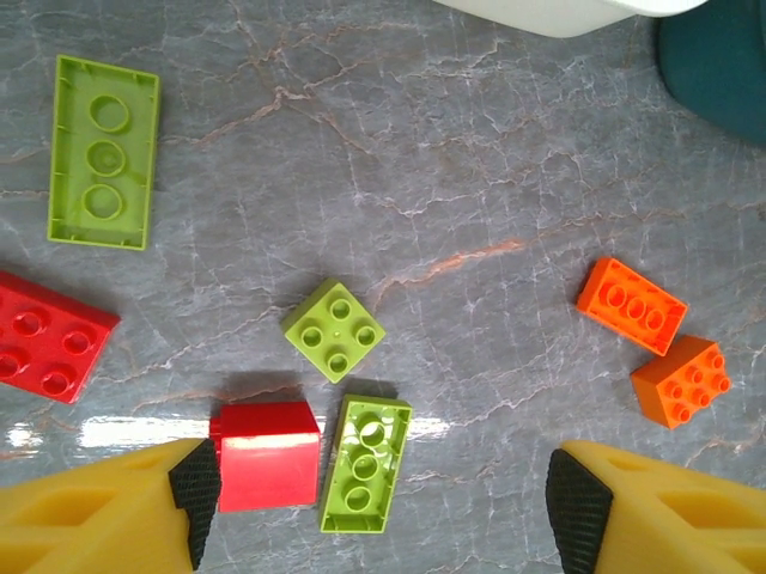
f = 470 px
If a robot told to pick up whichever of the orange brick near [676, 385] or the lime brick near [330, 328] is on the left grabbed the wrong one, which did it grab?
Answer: the orange brick
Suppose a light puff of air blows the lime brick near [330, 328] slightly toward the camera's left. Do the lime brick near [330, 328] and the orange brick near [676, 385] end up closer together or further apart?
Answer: further apart
